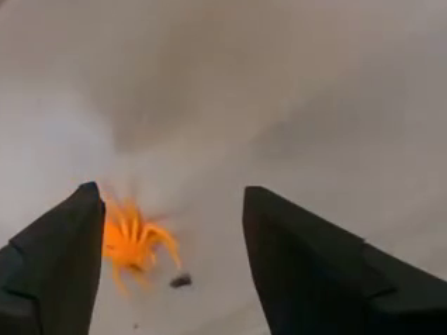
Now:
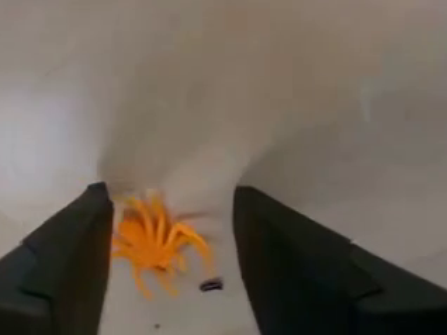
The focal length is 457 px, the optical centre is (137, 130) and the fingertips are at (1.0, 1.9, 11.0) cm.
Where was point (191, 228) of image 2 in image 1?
[161, 227]
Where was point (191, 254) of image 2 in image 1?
[162, 251]
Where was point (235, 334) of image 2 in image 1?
[203, 329]
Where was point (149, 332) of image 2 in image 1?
[129, 332]
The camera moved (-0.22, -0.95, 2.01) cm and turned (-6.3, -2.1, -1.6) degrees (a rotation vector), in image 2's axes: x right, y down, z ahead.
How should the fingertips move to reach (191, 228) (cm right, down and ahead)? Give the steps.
In image 1: (161, 227)
Lens distortion: small
Corrected for the turn = (161, 227) rotated by (6.3, 2.1, 1.6) degrees = (175, 177)
Parallax in y = 177 − 228 = -51 px
Pixels from centre = 177 − 130 = 47 px
Depth = (focal length × move down − pixels from centre × move ahead) / parallax = (457 × (-0.95) − 47 × 2.01) / (-51) = (-434.15 − 94.47) / (-51) = -528.62 / (-51) = 10.4 cm
Right of the camera = (x − centre x) × depth / focal length = (191 − 137) × 10.4 / 457 = 1.2 cm
Down from the camera = (y − centre y) × depth / focal length = (228 − 130) × 10.4 / 457 = 2.2 cm
Offset = (right, down, depth) − fingertips = (1.2, 2.2, 10.4) − (1.0, 1.9, 11.0) = (0.2, 0.3, -0.6) cm
Between the fingers? yes
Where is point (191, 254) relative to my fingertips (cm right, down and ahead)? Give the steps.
In image 1: (162, 251)
Lens distortion: small
Corrected for the turn = (162, 251) rotated by (6.3, 2.1, 1.6) degrees = (175, 200)
Parallax in y = 200 − 254 = -54 px
Pixels from centre = 200 − 130 = 70 px
Depth = (focal length × move down − pixels from centre × move ahead) / parallax = (457 × (-0.95) − 70 × 2.01) / (-54) = (-434.15 − 140.7) / (-54) = -574.85 / (-54) = 10.6 cm
Right of the camera = (x − centre x) × depth / focal length = (191 − 137) × 10.6 / 457 = 1.3 cm
Down from the camera = (y − centre y) × depth / focal length = (254 − 130) × 10.6 / 457 = 2.9 cm
Offset = (right, down, depth) − fingertips = (1.3, 2.9, 10.6) − (1.0, 1.9, 11.0) = (0.3, 1.0, -0.4) cm
Between the fingers? yes
